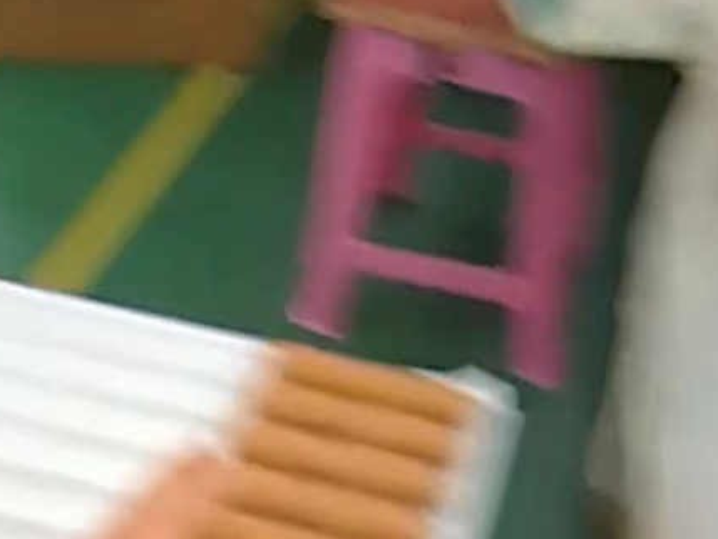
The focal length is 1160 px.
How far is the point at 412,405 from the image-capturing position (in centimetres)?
60.9

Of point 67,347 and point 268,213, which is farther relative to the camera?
point 268,213

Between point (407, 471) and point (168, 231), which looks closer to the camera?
point (407, 471)

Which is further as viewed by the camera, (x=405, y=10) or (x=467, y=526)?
(x=405, y=10)

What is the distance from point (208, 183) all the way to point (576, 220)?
27.98 inches

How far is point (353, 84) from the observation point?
140.5 cm

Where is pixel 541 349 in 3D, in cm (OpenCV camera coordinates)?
(25.0, 10.9, 158.4)

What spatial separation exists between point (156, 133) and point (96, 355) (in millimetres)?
1567

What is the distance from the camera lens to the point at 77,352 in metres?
0.653

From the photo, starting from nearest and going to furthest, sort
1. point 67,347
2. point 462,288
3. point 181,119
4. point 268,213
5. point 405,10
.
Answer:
1. point 67,347
2. point 405,10
3. point 462,288
4. point 268,213
5. point 181,119

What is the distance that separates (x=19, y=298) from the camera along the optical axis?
0.696 m

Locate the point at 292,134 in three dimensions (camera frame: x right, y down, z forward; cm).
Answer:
(-11.0, -22.1, 192.9)

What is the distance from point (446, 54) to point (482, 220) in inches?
22.53

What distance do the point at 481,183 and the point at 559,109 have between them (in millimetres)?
324

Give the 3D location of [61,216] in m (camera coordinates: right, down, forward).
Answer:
(-0.577, -0.101, 2.278)

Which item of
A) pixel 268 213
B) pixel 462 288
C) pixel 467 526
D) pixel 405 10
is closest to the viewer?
pixel 467 526

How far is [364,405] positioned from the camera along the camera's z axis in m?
0.604

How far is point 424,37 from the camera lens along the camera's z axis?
4.473 ft

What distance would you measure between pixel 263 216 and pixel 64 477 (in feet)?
4.527

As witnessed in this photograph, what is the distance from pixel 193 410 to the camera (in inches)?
24.21

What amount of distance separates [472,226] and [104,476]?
138.6 centimetres

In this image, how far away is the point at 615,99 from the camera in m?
1.523

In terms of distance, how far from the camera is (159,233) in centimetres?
205.3
